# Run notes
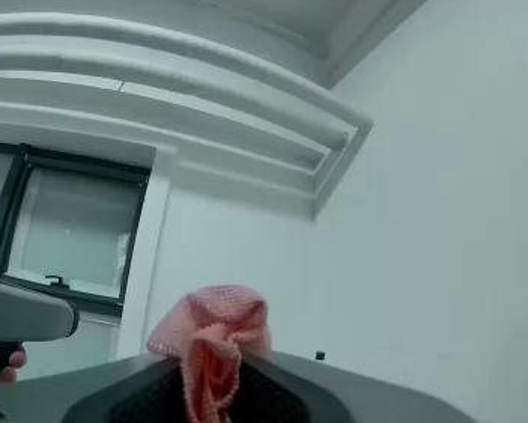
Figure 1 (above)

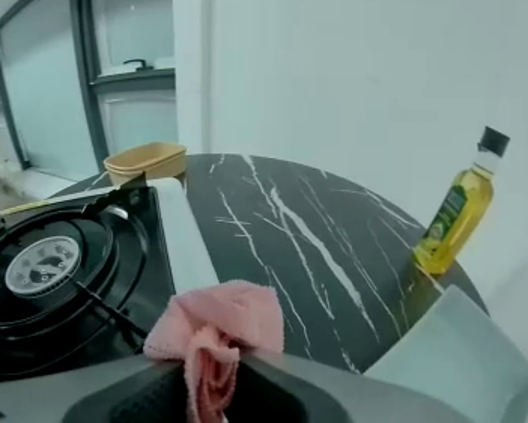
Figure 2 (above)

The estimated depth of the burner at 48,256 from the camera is 0.144 m.
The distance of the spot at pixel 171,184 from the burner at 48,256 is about 0.160 m.
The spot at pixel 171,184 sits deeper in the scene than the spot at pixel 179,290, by 0.129 m.
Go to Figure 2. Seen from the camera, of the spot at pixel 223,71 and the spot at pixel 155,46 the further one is the spot at pixel 155,46.
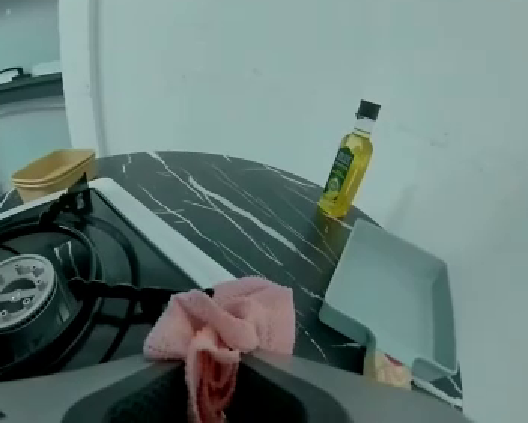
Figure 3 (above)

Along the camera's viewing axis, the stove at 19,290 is 0.096 m out.
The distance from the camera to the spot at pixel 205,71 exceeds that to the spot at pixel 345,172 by 0.290 m.
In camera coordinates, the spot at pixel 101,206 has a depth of 0.188 m.
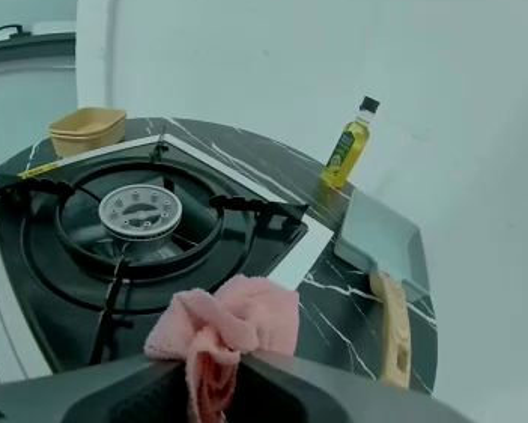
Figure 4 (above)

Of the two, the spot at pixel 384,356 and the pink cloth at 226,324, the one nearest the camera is the pink cloth at 226,324.
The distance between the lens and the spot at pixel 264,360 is 0.081 m.
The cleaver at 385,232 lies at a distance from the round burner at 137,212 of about 0.453 m.
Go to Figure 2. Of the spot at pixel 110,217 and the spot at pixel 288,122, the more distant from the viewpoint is the spot at pixel 288,122.
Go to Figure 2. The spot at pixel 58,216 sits 0.172 m from the camera.
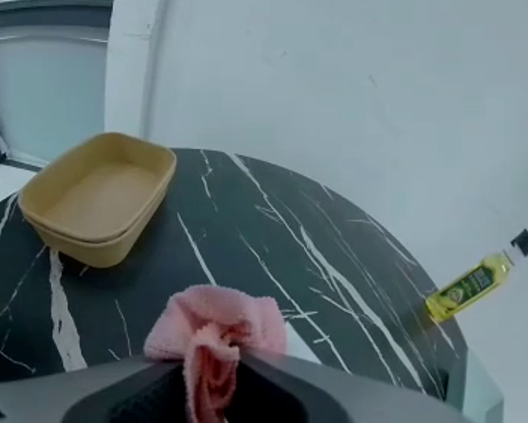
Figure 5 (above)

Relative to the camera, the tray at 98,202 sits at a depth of 0.214 m.
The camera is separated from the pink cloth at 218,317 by 0.094 m.
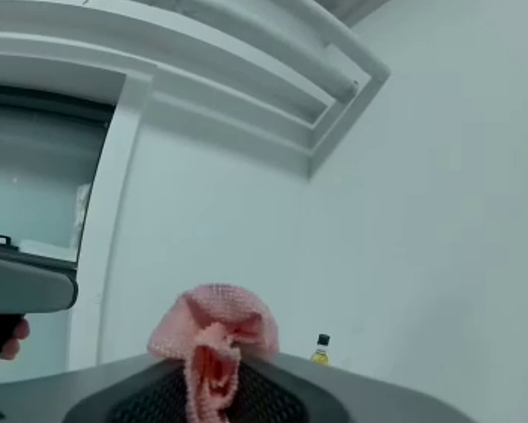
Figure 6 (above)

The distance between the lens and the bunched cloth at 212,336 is 0.090 m.
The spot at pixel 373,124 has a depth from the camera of 1.036 m.
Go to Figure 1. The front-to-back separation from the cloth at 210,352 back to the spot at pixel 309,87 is 0.976 m.
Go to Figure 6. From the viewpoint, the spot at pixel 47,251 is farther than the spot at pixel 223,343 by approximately 0.725 m.
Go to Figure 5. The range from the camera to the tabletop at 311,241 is 0.346 m.
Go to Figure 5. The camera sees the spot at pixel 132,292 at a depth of 0.177 m.
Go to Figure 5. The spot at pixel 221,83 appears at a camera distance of 0.557 m.
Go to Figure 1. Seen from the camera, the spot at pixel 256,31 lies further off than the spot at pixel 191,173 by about 0.556 m.
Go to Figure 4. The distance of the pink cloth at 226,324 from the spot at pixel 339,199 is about 0.469 m.
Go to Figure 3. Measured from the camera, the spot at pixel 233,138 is 0.832 m away.
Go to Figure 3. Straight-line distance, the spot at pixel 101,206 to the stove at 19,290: 0.111 m.
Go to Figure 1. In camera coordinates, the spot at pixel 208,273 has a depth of 1.152 m.
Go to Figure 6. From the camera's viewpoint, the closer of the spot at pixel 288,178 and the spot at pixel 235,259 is the spot at pixel 235,259.
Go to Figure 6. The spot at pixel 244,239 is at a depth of 1.090 m.
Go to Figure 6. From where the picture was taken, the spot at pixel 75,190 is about 0.930 m away.
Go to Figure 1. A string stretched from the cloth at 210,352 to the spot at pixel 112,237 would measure 1.479 m.
